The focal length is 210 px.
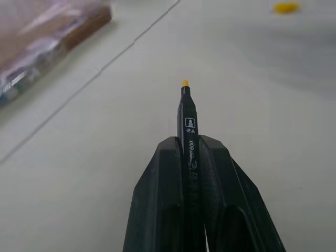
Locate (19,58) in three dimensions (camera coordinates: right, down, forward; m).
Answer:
(-0.128, -0.060, 0.176)

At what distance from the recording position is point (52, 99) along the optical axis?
0.526ft

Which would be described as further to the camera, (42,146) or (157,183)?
(42,146)

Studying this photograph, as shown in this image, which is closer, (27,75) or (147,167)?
(147,167)

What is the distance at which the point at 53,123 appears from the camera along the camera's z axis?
14.6 centimetres

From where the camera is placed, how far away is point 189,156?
3.30 inches

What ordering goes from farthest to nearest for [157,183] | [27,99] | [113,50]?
[113,50] > [27,99] > [157,183]

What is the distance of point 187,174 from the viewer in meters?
0.078

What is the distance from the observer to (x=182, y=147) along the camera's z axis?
87mm

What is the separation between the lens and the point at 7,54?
177 millimetres

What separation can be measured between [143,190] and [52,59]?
0.558ft

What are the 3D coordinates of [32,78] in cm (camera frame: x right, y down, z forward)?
(-11.1, -4.0, 16.6)

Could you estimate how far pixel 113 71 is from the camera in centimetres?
18.3

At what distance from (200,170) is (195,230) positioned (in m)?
0.021

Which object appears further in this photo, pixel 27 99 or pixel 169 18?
pixel 169 18

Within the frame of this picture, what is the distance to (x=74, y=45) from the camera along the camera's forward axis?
0.200 meters

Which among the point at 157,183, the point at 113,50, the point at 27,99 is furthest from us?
the point at 113,50

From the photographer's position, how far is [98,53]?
198mm

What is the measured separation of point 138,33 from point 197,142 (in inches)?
6.95

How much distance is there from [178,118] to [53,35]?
0.576ft

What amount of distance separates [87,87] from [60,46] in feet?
0.198

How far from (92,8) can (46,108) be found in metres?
0.148

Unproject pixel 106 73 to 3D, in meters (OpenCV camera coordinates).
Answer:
(-0.054, -0.047, 0.181)
